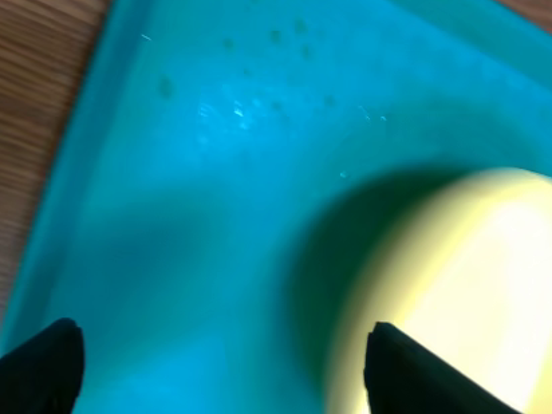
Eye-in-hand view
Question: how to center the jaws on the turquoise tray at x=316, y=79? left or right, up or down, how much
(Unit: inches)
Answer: Right 1.6 inches / up 1.2 inches.

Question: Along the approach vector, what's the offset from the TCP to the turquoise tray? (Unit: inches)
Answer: 4.9 inches.

